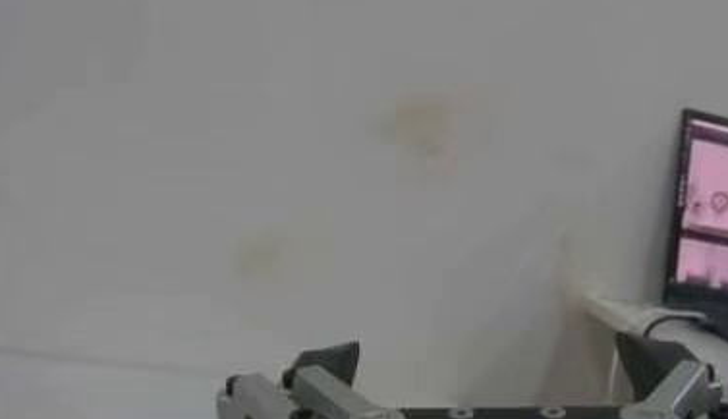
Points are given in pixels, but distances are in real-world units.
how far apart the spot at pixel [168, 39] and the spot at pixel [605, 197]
54.7 centimeters.

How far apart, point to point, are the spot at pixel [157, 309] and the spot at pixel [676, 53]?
70.7 centimeters.

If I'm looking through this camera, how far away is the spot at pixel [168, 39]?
72.5 centimeters.

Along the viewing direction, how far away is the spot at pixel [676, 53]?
77.9 centimeters.

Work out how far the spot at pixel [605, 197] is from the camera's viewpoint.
78.3 centimeters.

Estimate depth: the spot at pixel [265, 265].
75.0 centimeters.

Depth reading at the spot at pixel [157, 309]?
74.4 centimeters.

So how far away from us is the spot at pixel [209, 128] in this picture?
73.3 centimeters.

